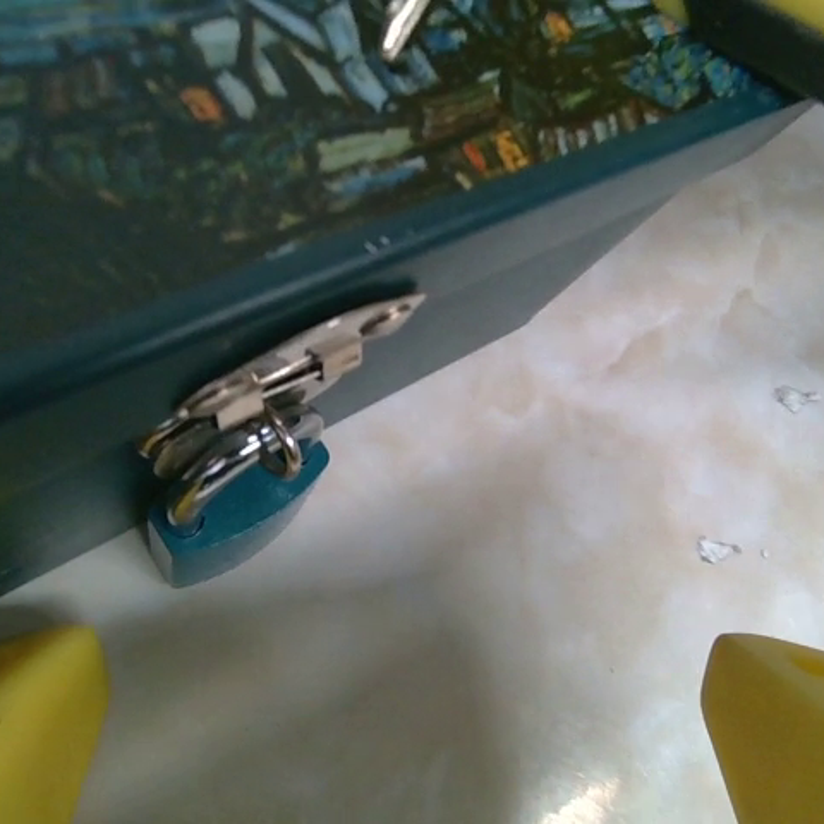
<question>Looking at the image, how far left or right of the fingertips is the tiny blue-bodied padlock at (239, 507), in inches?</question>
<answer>left: 0.8</answer>
